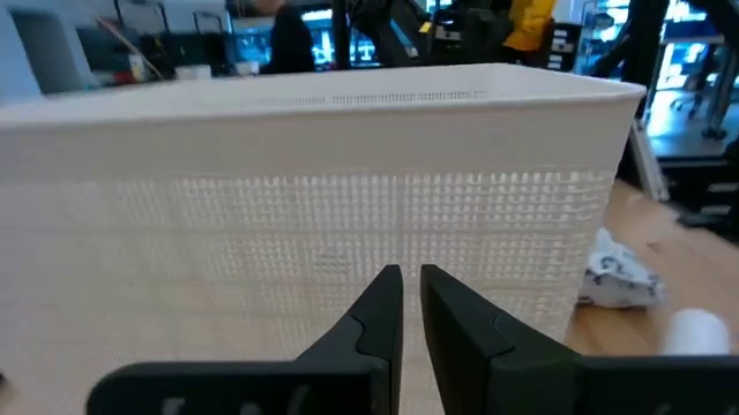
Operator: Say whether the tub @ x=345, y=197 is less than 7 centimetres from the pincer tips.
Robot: yes
